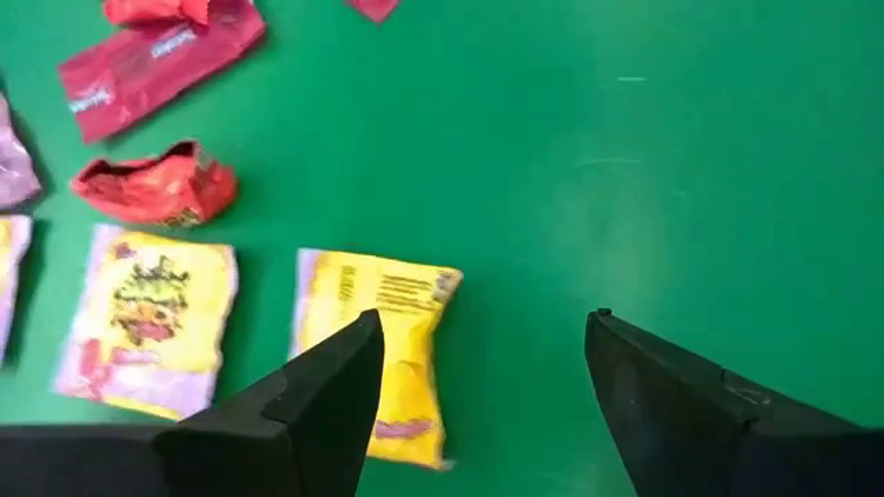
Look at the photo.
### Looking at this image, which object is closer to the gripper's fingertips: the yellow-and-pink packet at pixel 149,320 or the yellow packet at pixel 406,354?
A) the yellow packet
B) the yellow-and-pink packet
A

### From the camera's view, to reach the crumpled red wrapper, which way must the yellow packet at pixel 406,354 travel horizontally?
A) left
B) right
A

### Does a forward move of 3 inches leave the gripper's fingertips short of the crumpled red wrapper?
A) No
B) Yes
B

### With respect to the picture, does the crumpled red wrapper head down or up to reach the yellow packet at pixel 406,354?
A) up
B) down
B

